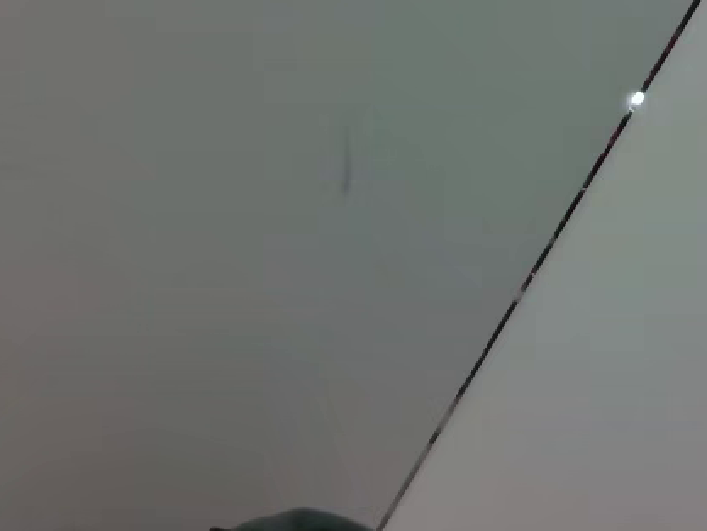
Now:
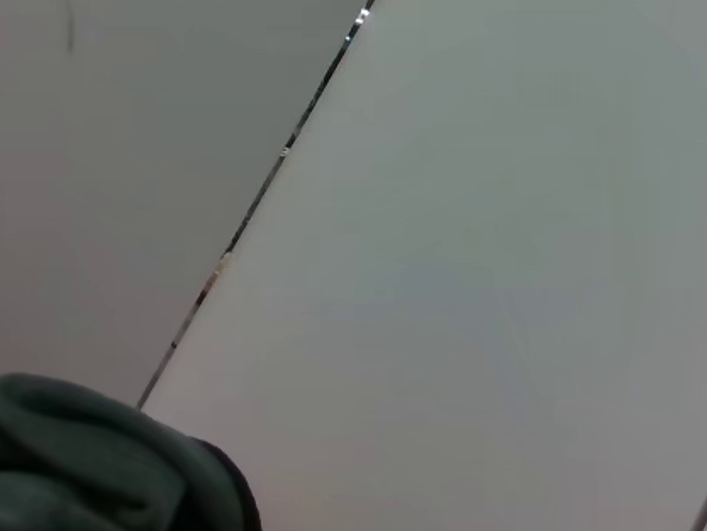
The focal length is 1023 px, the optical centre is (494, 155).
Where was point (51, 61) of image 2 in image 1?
[327, 191]
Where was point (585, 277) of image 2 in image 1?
out of view
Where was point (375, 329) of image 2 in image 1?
[631, 471]
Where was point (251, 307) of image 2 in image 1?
[497, 433]
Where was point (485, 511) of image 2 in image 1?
out of view
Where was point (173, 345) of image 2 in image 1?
[418, 463]
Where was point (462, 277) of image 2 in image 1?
out of view
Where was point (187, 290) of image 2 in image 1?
[433, 410]
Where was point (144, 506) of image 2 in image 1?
out of view
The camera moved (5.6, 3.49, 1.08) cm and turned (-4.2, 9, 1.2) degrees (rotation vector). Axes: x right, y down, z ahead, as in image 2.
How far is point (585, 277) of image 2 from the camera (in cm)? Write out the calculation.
Match in image 1: out of view, so can't triangulate
Estimated depth: about 51.5 cm
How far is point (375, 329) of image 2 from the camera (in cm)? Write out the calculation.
Match in image 1: (631, 471)
Lens distortion: small
With the camera's turn undone = (631, 471) rotated by (4.2, -9, -1.2) degrees = (474, 387)
Shift in x = 474 - 375 = 99 px
Pixels from centre = 474 - 494 = -20 px
Depth = (focal length * move right - pixels from centre * move ahead) / shift = (1023 * 5.6 - (-20) * 1.08) / 99 = (5728.8 - (-21.6)) / 99 = 5750.4 / 99 = 58.1 cm
